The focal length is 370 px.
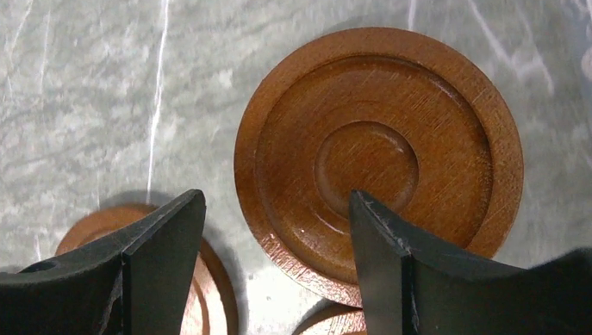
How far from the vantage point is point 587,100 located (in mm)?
128

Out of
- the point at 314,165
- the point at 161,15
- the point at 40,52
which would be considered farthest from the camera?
the point at 40,52

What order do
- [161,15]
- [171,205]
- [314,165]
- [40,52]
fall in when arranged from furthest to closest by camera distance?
[40,52], [161,15], [314,165], [171,205]

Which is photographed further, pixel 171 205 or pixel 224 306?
pixel 224 306

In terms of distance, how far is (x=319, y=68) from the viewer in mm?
144

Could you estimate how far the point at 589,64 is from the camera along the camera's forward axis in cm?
12.3

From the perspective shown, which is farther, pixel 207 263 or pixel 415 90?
pixel 207 263

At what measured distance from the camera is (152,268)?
0.097 m

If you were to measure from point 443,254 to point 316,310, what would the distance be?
4.05 inches

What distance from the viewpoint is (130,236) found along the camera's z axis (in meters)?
0.095

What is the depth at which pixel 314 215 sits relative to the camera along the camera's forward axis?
15.8cm

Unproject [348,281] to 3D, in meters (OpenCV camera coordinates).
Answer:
(0.022, 0.047, 0.157)

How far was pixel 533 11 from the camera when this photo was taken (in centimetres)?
13.0

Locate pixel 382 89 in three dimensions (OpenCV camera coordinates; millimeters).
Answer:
(32, -29, 140)

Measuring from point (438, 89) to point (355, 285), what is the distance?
0.273 feet

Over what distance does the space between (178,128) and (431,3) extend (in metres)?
0.123

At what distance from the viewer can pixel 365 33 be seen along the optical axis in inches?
5.33

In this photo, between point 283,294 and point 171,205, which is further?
point 283,294

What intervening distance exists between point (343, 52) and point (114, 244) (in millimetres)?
99

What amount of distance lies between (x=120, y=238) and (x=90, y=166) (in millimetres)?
126

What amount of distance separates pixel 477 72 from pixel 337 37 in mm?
51

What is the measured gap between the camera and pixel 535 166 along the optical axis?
13.8cm

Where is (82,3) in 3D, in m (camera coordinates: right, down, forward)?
(-0.110, -0.084, 0.186)
